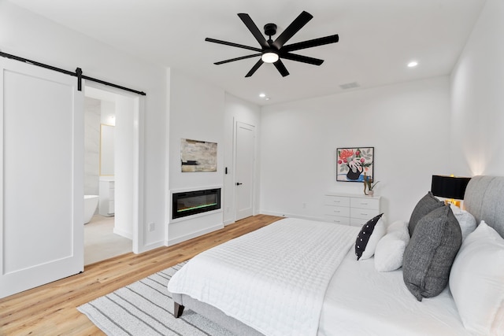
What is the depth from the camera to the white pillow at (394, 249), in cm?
164.6
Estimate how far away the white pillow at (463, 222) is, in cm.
161.5
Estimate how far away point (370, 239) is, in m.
1.934
